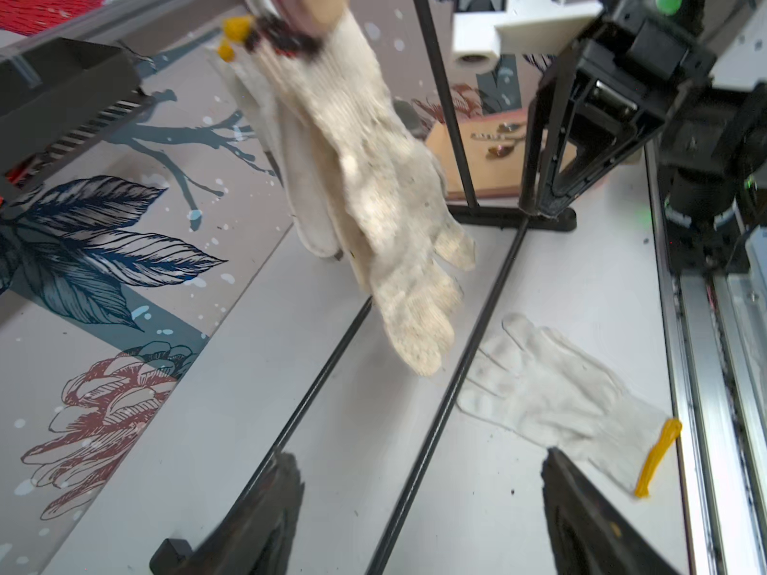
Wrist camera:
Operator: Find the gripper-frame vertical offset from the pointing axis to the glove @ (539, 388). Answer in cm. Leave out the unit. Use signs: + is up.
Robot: -16.9
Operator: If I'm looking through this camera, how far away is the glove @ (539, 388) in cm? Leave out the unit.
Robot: 35.3
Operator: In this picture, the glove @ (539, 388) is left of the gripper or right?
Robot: right
